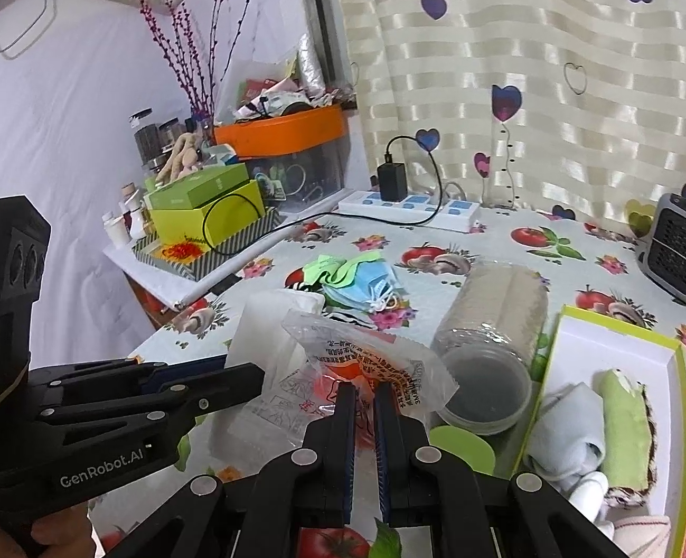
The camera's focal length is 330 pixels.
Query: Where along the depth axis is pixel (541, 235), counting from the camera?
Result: 18.0 in
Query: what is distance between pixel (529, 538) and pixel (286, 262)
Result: 19.0 in
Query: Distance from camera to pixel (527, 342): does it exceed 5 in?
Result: Yes
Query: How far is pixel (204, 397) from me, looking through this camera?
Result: 4.9 in
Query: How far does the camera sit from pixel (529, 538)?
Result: 1.6 in
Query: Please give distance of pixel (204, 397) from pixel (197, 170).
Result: 29.5 in
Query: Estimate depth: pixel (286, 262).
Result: 19.8 in
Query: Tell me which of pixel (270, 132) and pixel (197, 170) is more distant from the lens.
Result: Pixel (197, 170)
